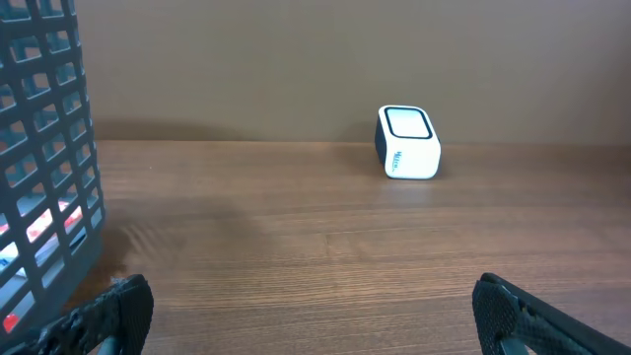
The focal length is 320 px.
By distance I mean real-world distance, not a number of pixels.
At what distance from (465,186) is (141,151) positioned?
55.7 centimetres

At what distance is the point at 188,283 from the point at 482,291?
0.967 feet

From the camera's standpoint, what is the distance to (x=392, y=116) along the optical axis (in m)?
0.552

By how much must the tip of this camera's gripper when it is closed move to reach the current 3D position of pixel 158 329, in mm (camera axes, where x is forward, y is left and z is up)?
(176, 134, -96)

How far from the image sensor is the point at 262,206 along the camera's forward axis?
1.445 feet

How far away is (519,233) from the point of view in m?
0.421

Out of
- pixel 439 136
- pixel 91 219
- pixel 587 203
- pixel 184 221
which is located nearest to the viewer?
pixel 91 219

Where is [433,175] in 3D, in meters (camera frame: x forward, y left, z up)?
(0.530, -0.194, 0.005)

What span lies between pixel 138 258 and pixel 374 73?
1.579ft

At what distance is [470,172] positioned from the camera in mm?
568

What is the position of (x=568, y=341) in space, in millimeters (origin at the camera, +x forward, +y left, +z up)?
(61, -48, -31)

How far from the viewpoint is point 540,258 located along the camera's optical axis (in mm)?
379

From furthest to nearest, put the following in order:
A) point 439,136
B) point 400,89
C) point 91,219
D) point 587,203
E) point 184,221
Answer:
point 439,136, point 400,89, point 587,203, point 184,221, point 91,219

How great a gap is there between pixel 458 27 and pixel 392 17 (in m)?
0.123

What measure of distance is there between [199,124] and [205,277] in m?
0.369

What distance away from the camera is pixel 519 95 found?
64.3 cm

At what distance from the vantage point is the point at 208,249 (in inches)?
14.12

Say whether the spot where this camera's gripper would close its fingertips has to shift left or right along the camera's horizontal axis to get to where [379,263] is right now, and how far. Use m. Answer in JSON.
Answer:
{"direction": "right", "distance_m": 0.071}

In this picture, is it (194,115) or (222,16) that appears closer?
(222,16)

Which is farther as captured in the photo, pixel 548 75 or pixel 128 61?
pixel 548 75

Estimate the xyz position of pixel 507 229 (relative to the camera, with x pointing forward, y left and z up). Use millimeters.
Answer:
(426, -256, -68)

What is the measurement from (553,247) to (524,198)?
115 millimetres

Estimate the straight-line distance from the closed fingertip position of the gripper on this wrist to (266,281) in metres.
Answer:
0.246

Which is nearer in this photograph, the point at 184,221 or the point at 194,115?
the point at 184,221

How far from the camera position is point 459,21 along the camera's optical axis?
0.558 metres

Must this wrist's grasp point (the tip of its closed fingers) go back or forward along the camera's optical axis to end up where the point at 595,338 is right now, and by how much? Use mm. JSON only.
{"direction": "back", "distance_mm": 36}

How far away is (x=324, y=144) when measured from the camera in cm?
63.4
